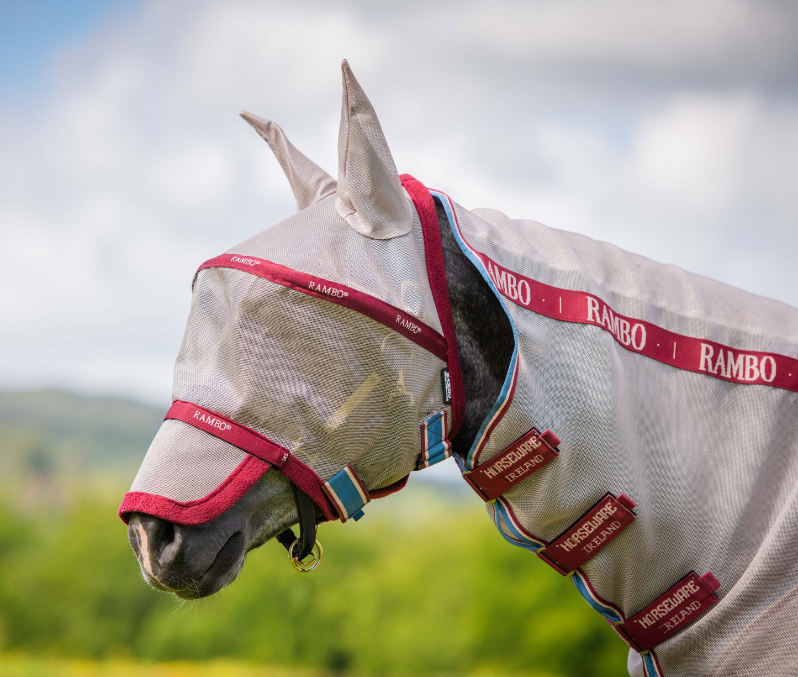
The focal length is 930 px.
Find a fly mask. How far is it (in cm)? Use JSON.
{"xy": [315, 345], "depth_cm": 116.0}
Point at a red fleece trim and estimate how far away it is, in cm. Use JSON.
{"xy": [439, 289], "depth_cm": 120.9}
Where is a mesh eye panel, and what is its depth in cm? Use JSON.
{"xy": [307, 376], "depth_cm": 116.1}
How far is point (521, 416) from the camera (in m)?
1.193
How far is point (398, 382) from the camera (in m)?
1.178
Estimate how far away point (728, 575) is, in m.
1.221
